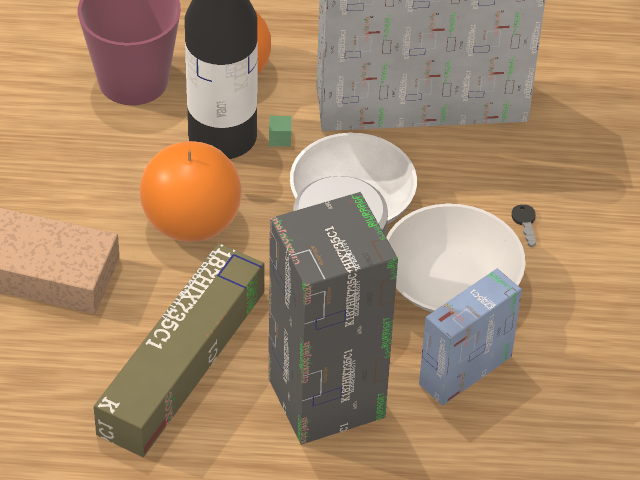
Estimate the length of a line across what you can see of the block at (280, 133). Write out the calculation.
Physical span ≈ 2.5 cm
Opposite edges: (280, 116), (280, 145)
Span in the image = 145 − 116 = 29 px
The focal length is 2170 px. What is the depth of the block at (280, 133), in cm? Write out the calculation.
Distance = focal length × physical span / span in the image = 2170 × 2.5 / 29 = 187.1 cm
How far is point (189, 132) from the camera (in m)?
1.871
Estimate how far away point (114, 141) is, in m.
1.879
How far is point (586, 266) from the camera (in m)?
1.799
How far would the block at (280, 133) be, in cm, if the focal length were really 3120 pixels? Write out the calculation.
Distance = focal length × physical span / span in the image = 3120 × 2.5 / 29 = 269.0 cm
